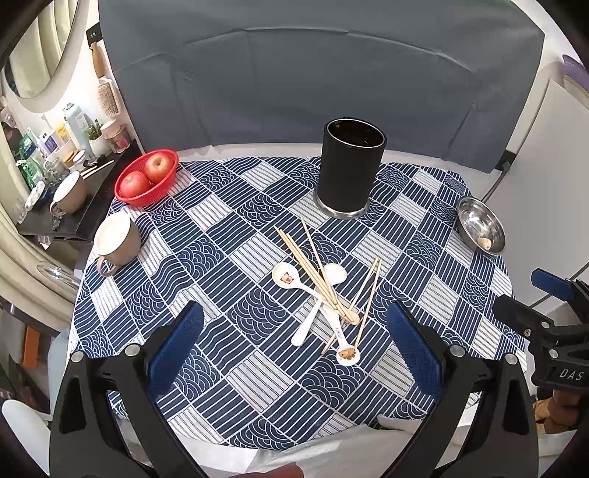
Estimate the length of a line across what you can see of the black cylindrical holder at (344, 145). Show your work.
Real size ≈ 9.8 cm
Edge pixels: (320, 161), (375, 175)
Apparent size = √((375 - 320)² + (175 - 161)²) = 57 px
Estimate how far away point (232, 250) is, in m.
0.392
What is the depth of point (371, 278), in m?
0.365
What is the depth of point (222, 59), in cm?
36.2
